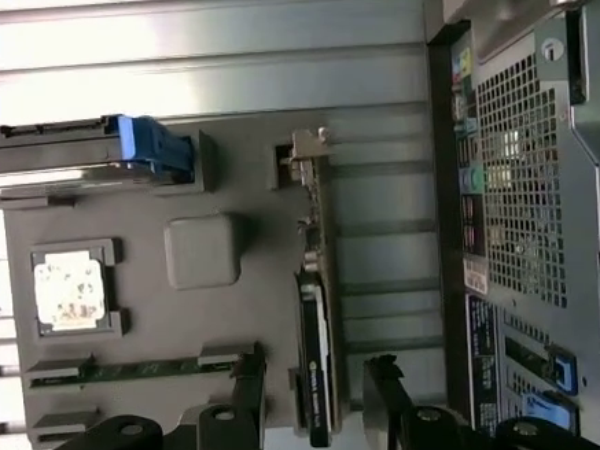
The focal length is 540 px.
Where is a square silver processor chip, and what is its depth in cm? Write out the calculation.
Pixel: (69, 277)
Endpoints: (66, 253), (73, 330)
Span in pixels = sqrt((73 - 66)**2 + (330 - 253)**2) = 77 px
True span ~ 4.9 cm
Depth = focal length * true span / span in pixels = 540 * 4.9 / 77 = 34.4 cm
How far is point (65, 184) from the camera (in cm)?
23.2
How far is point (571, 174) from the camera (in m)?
0.211
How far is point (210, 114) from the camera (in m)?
0.361
